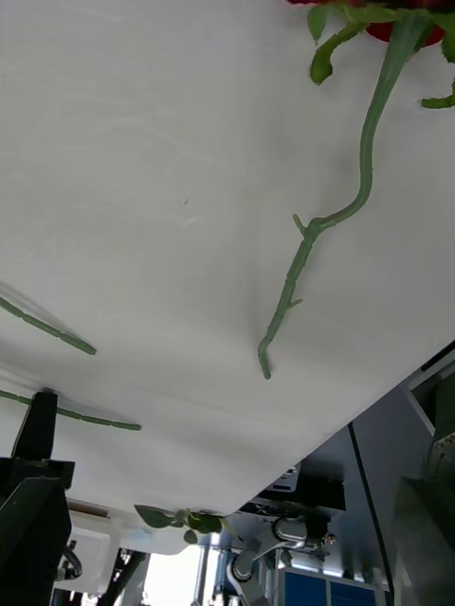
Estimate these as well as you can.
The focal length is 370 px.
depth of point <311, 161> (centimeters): 17.3
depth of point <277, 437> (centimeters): 38.9
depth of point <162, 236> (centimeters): 21.6
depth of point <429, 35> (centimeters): 12.9
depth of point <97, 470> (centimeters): 54.2
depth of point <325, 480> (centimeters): 232.0
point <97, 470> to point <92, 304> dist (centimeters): 37.6
